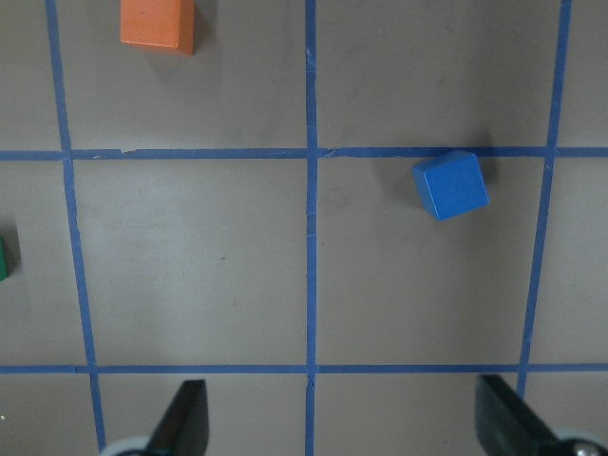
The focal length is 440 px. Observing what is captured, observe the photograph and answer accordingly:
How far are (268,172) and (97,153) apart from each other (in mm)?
172

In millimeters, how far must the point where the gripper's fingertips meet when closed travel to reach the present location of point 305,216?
302

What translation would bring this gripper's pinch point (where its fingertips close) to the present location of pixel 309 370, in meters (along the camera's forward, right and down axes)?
(0.334, -0.011, 0.104)

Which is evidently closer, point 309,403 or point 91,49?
point 91,49

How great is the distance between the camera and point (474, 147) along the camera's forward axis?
1.434 ft

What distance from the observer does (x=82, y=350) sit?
1.601ft

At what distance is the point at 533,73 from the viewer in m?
0.421

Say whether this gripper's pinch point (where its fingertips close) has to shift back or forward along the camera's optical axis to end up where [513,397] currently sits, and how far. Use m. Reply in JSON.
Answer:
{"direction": "back", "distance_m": 0.033}

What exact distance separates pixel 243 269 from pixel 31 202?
0.745ft

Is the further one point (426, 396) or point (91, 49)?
point (426, 396)

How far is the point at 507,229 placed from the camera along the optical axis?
0.456 m

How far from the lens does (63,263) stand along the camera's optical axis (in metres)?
0.465

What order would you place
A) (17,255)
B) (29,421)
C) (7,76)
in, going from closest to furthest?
(7,76), (17,255), (29,421)

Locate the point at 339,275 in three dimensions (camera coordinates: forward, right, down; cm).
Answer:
(46.8, 3.2, 5.3)

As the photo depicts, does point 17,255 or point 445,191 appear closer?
point 445,191

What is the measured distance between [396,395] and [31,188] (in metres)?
0.451

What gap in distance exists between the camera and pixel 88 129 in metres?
0.434

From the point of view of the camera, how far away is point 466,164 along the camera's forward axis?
0.392 m

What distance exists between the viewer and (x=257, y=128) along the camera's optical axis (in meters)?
0.434

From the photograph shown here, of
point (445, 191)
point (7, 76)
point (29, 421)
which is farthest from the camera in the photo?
point (29, 421)

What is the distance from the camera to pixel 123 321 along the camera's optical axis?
480 mm

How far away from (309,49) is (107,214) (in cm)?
26.2

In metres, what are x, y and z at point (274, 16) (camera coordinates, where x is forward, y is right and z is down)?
(0.410, -0.033, -0.195)

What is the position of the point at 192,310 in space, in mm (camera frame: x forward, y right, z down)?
(477, -127, 92)

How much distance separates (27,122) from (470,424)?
578 millimetres

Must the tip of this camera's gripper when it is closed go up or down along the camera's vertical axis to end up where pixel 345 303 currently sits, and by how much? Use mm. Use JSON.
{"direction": "down", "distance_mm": 25}

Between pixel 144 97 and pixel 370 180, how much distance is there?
0.774 ft
